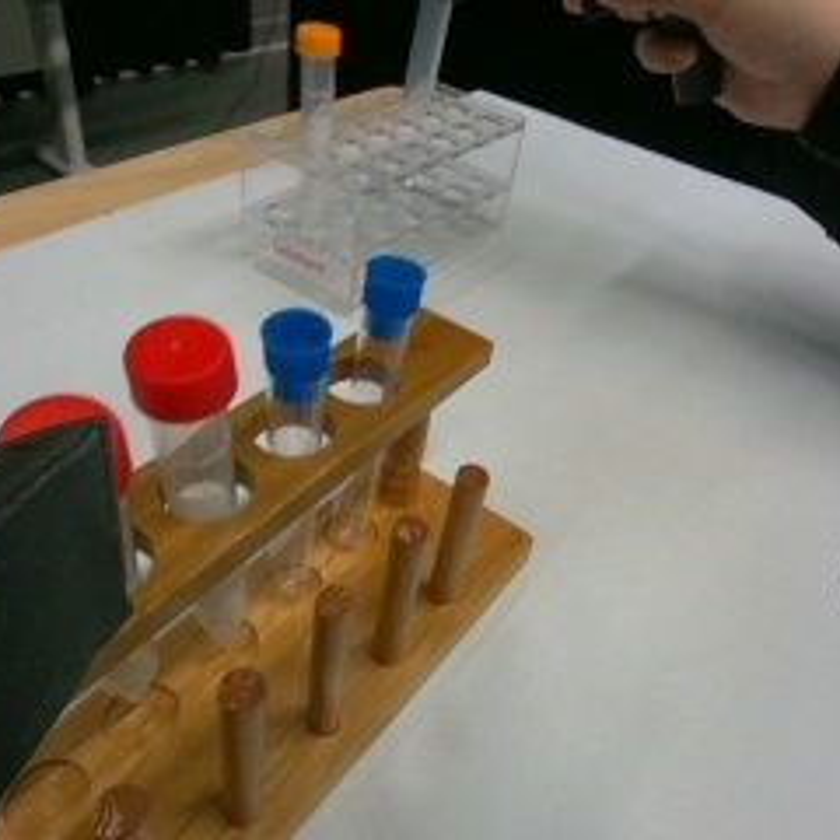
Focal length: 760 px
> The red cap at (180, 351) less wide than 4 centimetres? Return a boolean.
true
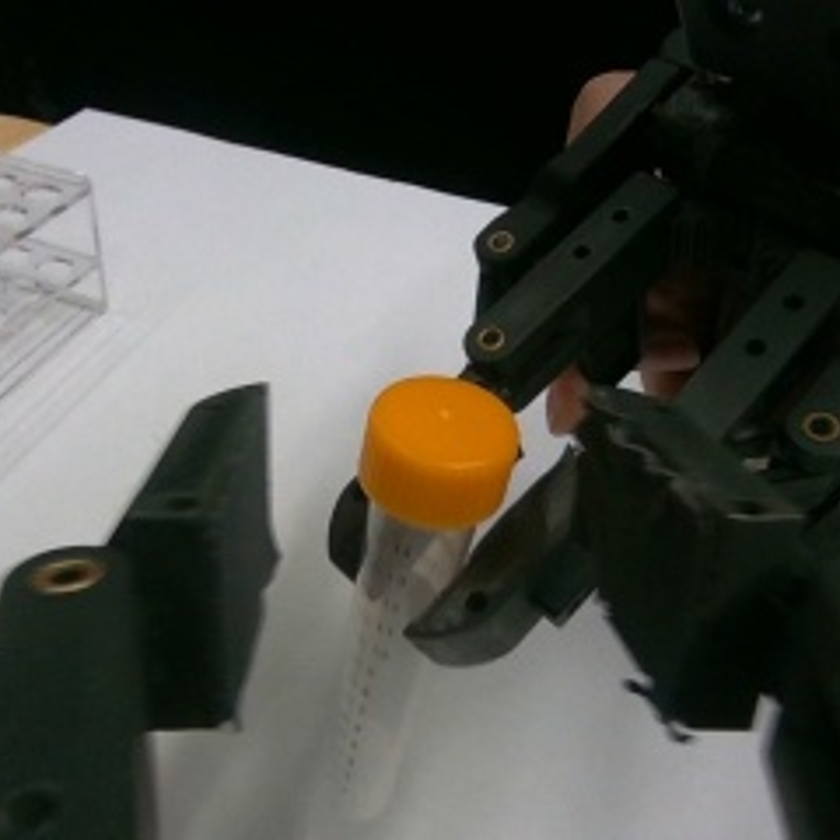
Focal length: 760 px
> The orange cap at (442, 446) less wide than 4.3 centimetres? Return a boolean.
true
